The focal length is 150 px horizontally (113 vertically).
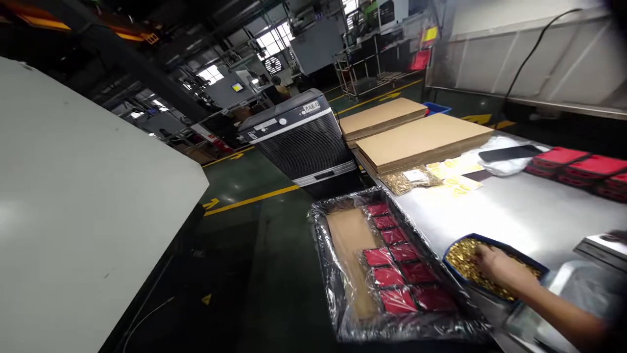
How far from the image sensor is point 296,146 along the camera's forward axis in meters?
1.087

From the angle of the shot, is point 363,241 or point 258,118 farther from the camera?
point 258,118

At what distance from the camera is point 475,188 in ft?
2.166

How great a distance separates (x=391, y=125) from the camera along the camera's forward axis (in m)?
0.927

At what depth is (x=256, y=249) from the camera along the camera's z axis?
1554 mm

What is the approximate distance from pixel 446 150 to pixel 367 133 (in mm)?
423

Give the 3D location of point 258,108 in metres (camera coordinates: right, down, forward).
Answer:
(-1.214, -2.072, 3.495)

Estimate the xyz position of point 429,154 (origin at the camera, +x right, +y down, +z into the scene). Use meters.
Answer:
(0.576, -0.140, 0.737)

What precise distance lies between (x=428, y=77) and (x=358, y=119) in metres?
0.488

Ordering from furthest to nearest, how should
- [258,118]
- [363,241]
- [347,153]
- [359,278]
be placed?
[347,153] > [258,118] > [363,241] > [359,278]

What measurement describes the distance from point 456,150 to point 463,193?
272 mm

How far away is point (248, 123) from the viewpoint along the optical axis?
37.52 inches

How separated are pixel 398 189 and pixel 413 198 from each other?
77 mm

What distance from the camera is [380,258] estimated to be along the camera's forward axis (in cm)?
58.8

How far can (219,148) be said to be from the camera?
425.3 centimetres

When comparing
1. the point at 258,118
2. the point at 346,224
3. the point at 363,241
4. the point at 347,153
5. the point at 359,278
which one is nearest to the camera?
the point at 359,278

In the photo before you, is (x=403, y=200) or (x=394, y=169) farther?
(x=394, y=169)

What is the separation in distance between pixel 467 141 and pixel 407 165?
28.3cm

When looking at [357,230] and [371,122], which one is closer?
[357,230]

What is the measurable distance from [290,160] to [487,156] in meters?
1.083

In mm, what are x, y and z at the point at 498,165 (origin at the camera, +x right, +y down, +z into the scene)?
(795, -60, 642)

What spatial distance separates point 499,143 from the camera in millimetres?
672

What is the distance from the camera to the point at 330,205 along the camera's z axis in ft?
2.473
